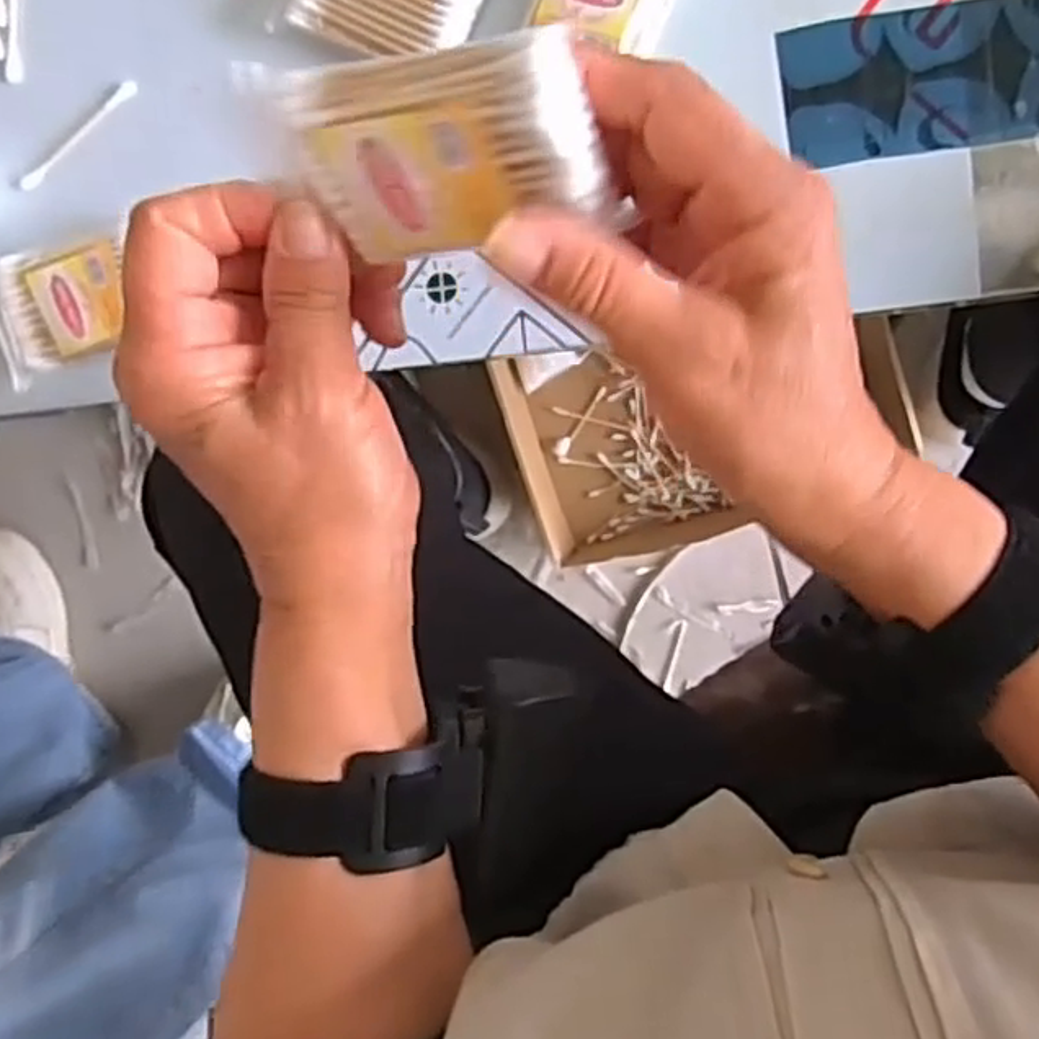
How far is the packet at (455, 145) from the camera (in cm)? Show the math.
Endpoints: (285, 173), (595, 122)
True size ≈ 7.9 cm
Apparent size = √((595 - 285)² + (173 - 122)²) = 314 px
Focal length ≈ 1010 px
Depth = focal length × true size / apparent size = 1010 × 7.9 / 314 = 25.4 cm
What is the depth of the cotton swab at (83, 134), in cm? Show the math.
Endpoints: (19, 191), (136, 81)
True size ≈ 7.5 cm
Apparent size = √((136 - 19)² + (191 - 81)²) = 161 px
Depth = focal length × true size / apparent size = 1010 × 7.5 / 161 = 47.0 cm
